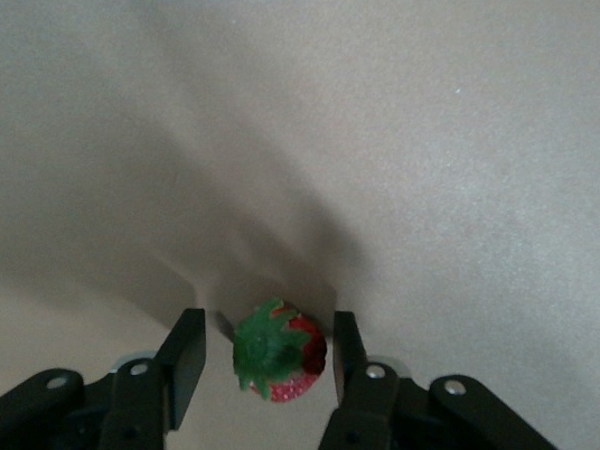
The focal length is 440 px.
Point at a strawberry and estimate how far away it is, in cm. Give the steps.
Pixel: (279, 352)
Edges: (234, 328), (318, 378)
Span in pixels = √((318 − 234)² + (378 − 328)²) = 98 px
Physical span ≈ 3.4 cm
Depth = focal length × physical span / span in pixels = 440 × 3.4 / 98 = 15.3 cm
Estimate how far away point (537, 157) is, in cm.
14.6
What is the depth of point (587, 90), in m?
0.141
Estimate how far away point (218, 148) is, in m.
0.146
